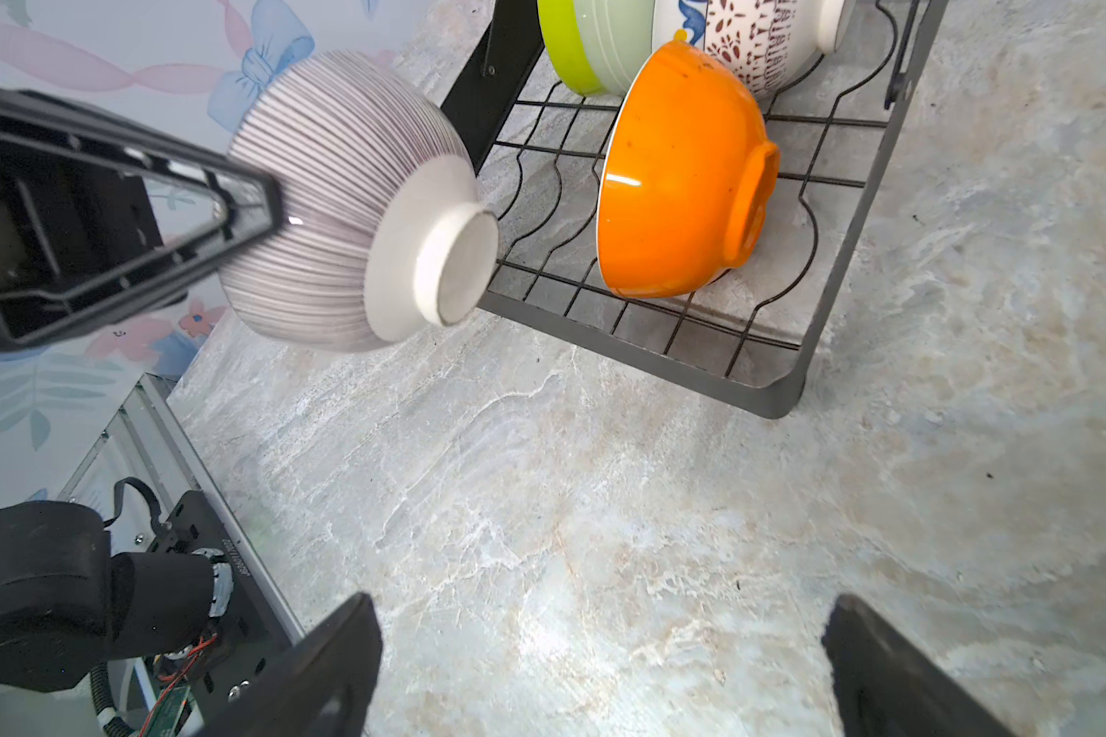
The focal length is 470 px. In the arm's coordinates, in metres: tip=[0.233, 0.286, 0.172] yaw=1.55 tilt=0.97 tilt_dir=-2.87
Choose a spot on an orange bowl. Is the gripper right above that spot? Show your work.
Orange bowl: at (686, 170)
Where the gripper would land: (740, 606)
Error right in the picture: about 0.012 m, after correcting for the viewing angle (in raw pixels, the point is left of the landing spot)
Error up in the picture: about 0.160 m
Picture right, in the arm's axes = (cos(yaw), sin(yaw)) = (cos(1.55), sin(1.55)) = (0.021, 1.000)
Picture up, in the arm's axes = (-sin(yaw), cos(yaw)) = (-1.000, 0.021)
Move = error right * picture right + error up * picture up = 0.012 * (0.021, 1.000) + 0.160 * (-1.000, 0.021) = (-0.160, 0.015) m
New position = tip + move = (0.233, 0.286) + (-0.160, 0.015) = (0.073, 0.301) m
Distance to move = sqrt((-0.160)^2 + 0.015^2) = 0.161 m
Lined up (within 0.02 m)? 0.161 >= 0.02, so no
